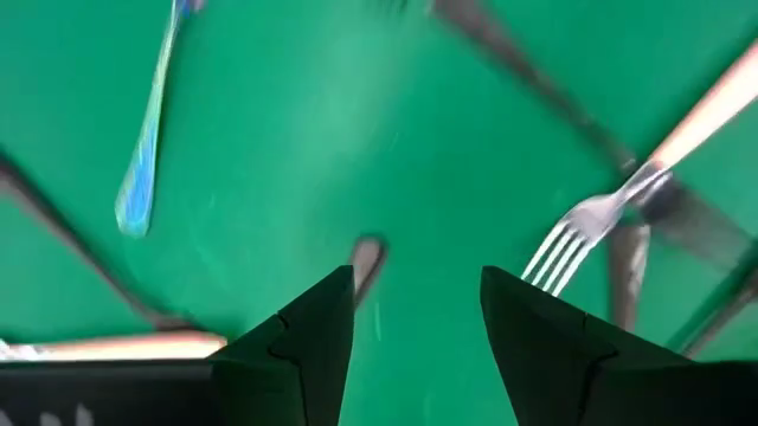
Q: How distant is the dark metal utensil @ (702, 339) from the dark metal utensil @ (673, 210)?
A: ~80 millimetres
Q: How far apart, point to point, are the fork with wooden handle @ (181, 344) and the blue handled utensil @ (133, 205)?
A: Best guess: 87 millimetres.
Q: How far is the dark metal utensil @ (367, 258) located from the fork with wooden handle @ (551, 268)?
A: It's about 103 millimetres.
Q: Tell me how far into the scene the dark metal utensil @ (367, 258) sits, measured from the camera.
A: I'd estimate 219 millimetres.
